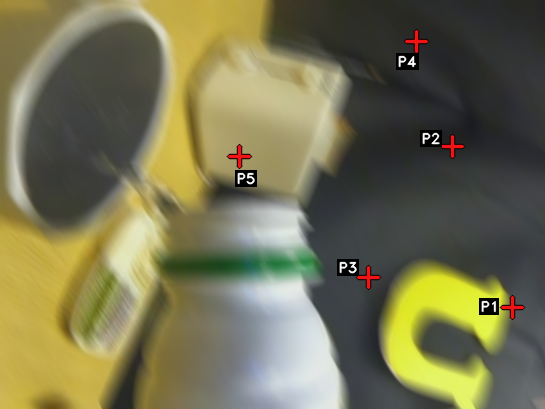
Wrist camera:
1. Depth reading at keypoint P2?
33.8 inches
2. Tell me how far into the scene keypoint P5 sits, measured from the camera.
19.2 inches
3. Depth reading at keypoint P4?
30.6 inches
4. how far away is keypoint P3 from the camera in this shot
28.1 inches
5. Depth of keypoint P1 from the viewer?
28.5 inches
